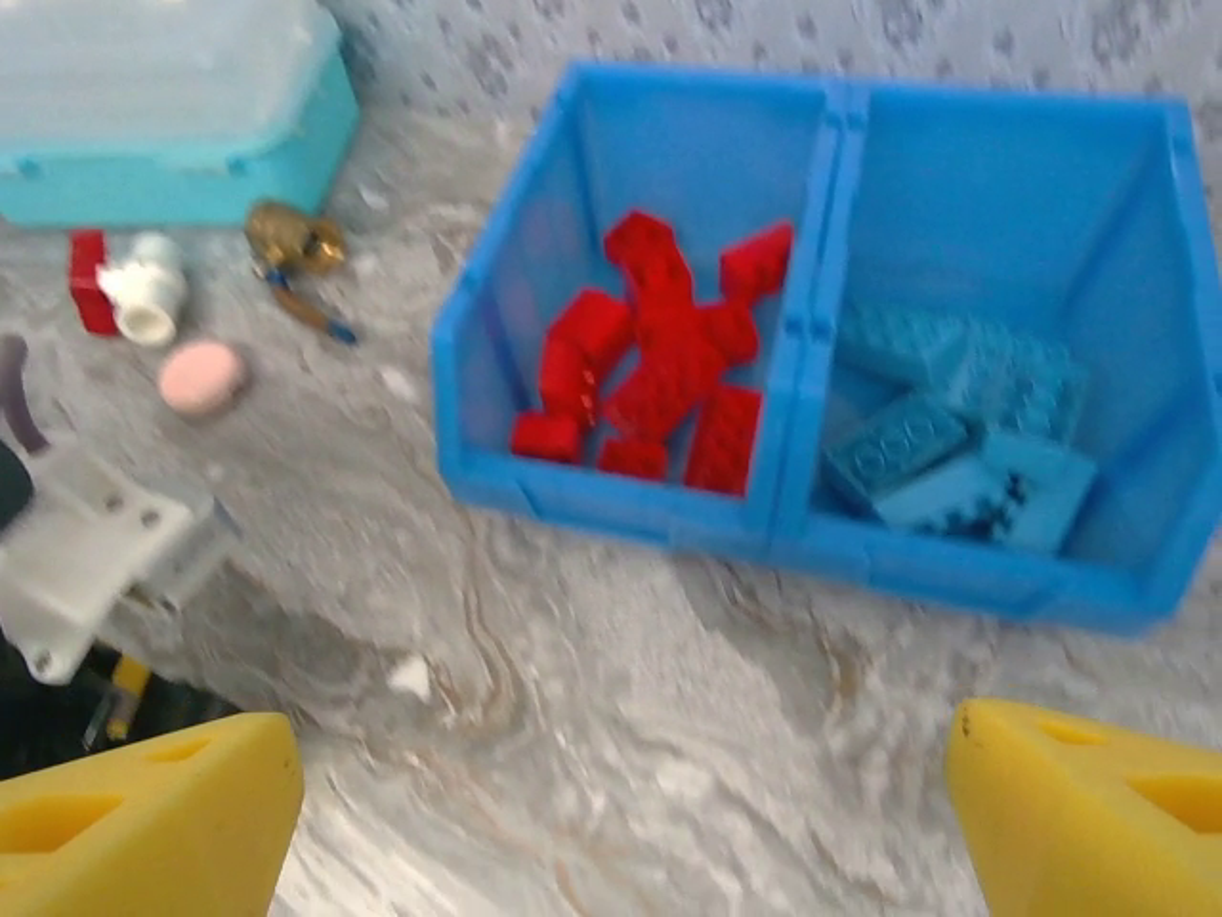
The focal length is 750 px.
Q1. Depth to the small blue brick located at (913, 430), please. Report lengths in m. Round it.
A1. 0.37 metres

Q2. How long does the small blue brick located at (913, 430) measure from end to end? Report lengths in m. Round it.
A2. 0.07 metres

